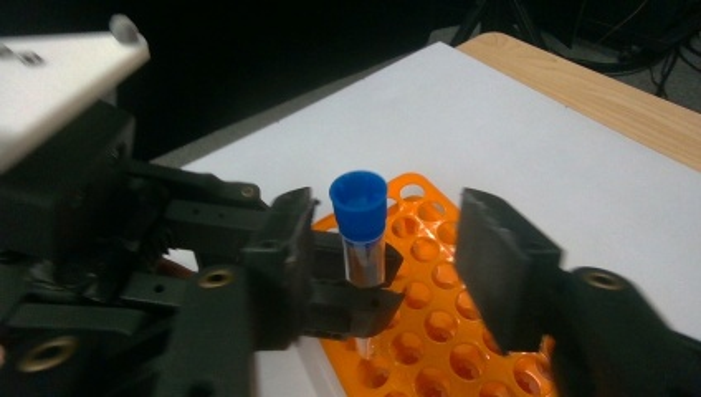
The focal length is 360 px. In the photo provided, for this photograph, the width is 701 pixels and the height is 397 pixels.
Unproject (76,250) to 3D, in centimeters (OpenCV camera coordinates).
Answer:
(-9.0, 1.7, 11.7)

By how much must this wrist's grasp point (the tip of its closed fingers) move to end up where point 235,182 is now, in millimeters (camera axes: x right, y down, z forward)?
(-59, -13, 44)

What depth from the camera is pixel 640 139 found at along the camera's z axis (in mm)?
347

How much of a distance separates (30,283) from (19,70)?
6.3 centimetres

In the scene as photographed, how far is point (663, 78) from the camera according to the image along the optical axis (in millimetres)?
1251

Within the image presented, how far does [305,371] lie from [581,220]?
23.8 centimetres

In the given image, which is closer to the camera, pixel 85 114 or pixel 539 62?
pixel 85 114

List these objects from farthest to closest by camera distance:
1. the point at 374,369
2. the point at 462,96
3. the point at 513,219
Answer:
the point at 462,96, the point at 374,369, the point at 513,219

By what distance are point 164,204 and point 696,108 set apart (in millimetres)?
1599

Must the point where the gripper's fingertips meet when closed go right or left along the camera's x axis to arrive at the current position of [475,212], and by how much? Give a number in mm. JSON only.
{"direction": "right", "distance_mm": 24}

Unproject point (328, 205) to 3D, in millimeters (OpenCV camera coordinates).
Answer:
(-20, 8, 339)

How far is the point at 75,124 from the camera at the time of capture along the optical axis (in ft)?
0.39

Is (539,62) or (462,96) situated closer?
(462,96)

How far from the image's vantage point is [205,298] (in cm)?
6.6

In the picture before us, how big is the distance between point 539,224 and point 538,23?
134.2 centimetres

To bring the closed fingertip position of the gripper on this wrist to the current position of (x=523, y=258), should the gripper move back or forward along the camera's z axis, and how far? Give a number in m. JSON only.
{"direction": "back", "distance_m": 0.039}

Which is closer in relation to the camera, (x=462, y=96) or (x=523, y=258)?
(x=523, y=258)

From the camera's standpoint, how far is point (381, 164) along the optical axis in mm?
361

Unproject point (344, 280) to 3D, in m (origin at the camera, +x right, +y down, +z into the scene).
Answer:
(-0.002, 0.031, 0.137)

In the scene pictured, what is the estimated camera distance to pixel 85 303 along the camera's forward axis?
108 mm

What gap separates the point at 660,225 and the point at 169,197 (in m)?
0.33

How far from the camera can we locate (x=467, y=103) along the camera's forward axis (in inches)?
15.64

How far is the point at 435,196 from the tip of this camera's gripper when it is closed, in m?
0.16

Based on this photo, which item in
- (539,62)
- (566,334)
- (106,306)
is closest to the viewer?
(566,334)

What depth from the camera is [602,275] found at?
72 millimetres

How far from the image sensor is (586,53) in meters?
1.32

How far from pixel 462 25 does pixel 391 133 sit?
47.27 inches
